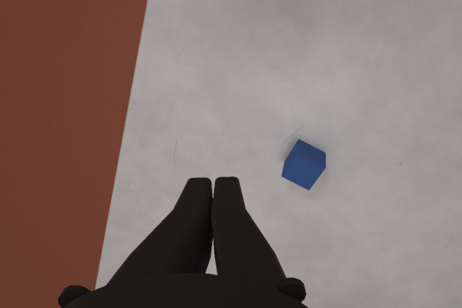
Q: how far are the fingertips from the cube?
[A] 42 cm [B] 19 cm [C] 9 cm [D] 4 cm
B
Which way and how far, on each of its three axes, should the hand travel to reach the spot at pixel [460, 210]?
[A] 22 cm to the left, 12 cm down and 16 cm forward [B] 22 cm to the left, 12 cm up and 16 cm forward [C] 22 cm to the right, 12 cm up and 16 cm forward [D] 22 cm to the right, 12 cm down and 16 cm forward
D
